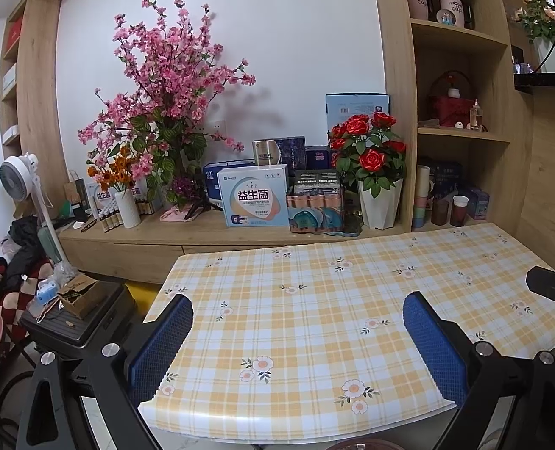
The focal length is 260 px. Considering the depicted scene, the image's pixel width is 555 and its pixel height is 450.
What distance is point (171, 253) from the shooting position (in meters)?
1.070

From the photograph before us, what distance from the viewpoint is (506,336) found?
0.356 metres

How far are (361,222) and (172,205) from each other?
96.4cm

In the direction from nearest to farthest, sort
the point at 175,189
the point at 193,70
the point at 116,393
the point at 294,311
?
the point at 116,393 → the point at 294,311 → the point at 193,70 → the point at 175,189

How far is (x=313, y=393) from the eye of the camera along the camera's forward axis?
0.372 metres

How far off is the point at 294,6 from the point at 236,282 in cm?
118.0

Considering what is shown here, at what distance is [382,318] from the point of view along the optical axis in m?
0.507

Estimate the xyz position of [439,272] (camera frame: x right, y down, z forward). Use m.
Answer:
(0.440, 0.133, 0.606)

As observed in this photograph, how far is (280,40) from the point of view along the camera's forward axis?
97.2 cm

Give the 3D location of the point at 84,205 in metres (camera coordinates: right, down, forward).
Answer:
(-1.286, -0.120, 1.384)

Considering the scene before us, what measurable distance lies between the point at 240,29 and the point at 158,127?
60.2 centimetres

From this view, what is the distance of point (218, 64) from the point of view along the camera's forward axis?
1.066m

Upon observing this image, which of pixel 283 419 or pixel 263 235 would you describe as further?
pixel 263 235

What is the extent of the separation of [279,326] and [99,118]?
1.275m

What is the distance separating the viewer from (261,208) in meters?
1.026

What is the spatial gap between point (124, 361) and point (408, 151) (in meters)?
0.920

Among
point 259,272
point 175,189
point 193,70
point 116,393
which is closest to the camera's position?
point 116,393

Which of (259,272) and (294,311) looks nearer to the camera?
(294,311)

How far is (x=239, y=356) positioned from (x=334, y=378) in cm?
18.7

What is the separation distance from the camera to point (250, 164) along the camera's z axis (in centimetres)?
112.1

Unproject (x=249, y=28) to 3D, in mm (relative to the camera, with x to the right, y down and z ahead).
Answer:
(-147, -915, 964)

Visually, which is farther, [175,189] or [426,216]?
[175,189]

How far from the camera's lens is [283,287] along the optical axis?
654mm
